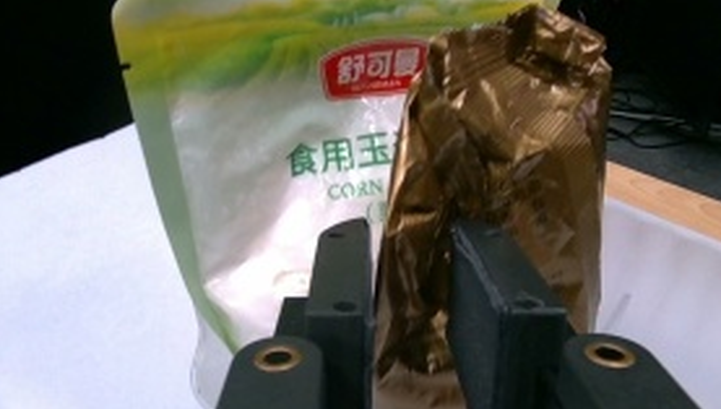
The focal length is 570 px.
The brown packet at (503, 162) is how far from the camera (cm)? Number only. 8.7
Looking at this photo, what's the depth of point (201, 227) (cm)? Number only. 17.8
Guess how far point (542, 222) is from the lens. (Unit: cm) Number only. 9.2
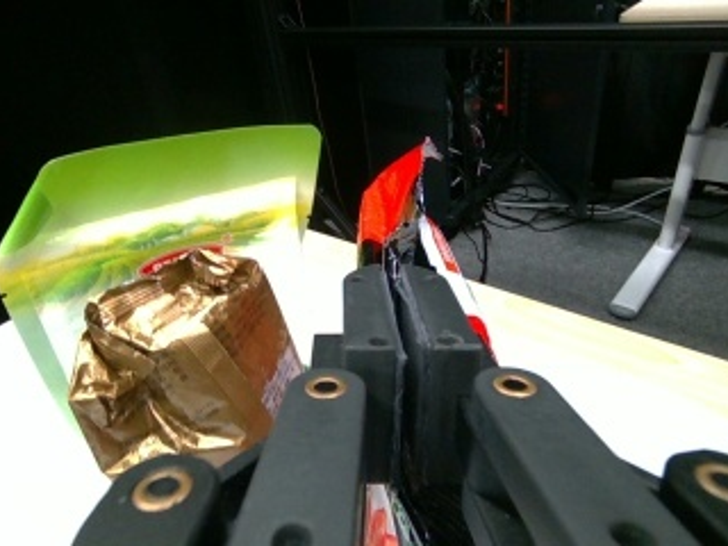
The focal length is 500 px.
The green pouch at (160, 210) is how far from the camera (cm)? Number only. 22.8
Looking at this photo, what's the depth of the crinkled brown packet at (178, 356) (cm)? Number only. 16.0
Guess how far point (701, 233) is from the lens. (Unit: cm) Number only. 162.7
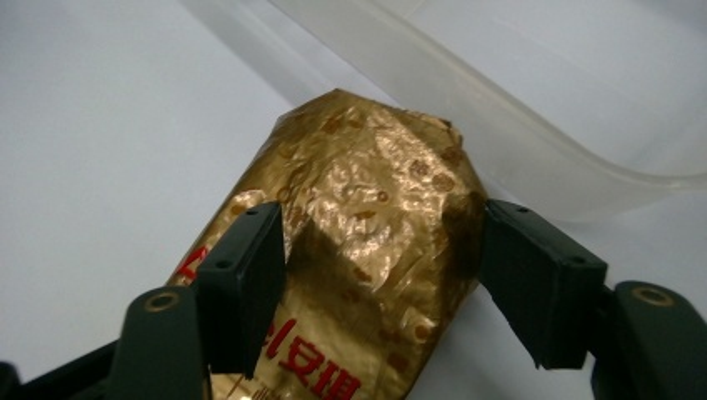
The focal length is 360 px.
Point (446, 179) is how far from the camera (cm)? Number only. 10.3
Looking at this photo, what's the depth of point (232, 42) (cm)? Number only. 17.6
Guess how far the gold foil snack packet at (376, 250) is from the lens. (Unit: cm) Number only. 9.8
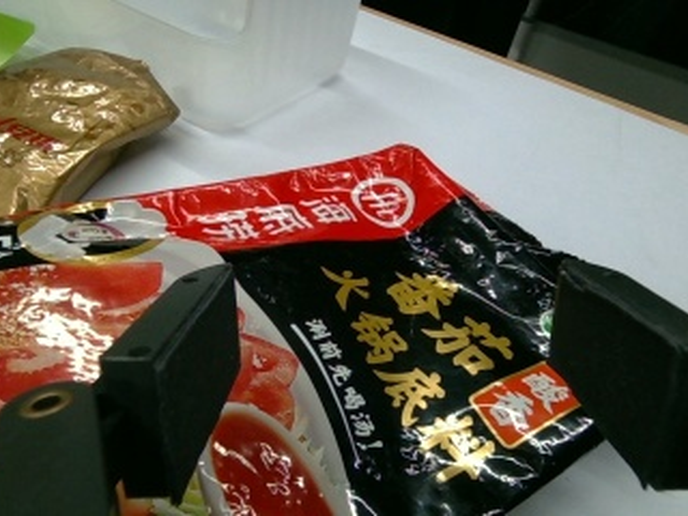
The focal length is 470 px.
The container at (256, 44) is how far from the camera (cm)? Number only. 23.0
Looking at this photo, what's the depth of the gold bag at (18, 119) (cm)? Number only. 19.2
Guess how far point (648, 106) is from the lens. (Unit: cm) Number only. 147.5
